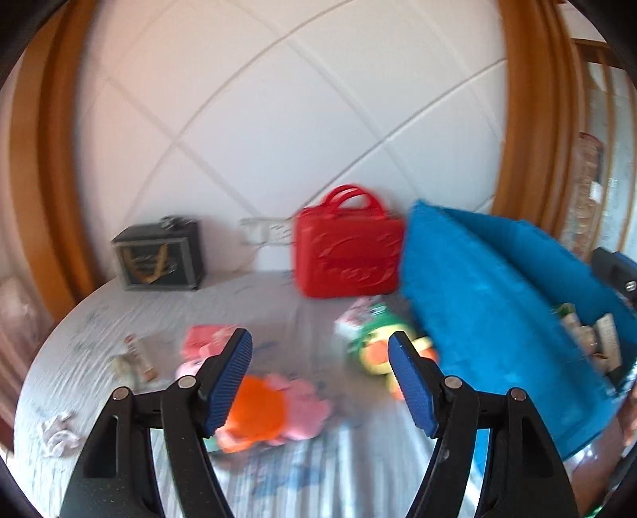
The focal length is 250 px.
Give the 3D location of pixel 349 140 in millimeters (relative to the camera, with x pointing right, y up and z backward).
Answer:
(89, 350, -599)

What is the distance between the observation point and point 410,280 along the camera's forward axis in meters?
0.52

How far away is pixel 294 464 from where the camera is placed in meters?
0.29

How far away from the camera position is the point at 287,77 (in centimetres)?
49.1

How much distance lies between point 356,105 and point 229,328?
639 millimetres

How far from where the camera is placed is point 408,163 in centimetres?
64.2

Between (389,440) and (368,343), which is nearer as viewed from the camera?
(389,440)

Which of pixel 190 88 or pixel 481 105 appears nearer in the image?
pixel 190 88

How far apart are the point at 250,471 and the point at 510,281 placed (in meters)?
0.45

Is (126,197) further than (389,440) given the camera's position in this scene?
Yes

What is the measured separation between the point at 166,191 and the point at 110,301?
0.39m

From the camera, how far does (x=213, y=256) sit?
0.72 m

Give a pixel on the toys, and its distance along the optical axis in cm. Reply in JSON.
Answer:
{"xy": [275, 410], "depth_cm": 29.6}

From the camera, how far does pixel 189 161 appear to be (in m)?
0.57

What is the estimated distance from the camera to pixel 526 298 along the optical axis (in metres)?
0.20

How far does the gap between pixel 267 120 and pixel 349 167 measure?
260 mm

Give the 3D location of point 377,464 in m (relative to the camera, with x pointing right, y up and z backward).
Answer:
(0.097, -0.313, -0.290)

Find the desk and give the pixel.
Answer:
(99, 330)

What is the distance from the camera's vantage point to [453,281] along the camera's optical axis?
0.34 metres
